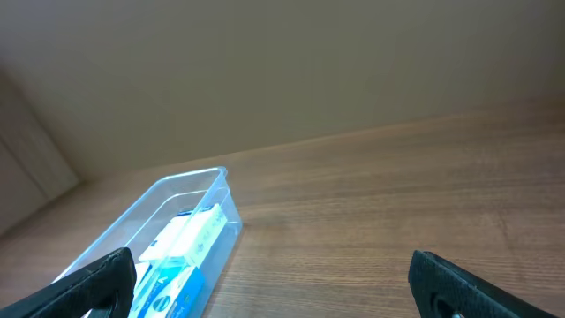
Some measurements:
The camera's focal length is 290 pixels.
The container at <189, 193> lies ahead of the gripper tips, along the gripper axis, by 0.313 m.
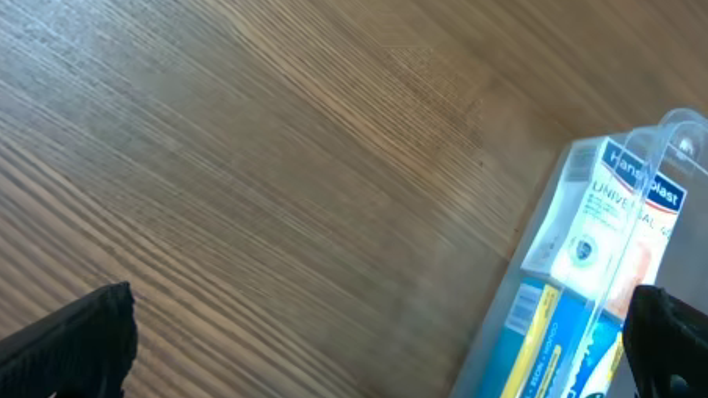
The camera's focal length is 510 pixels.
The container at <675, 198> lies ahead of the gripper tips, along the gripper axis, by 0.231 m.
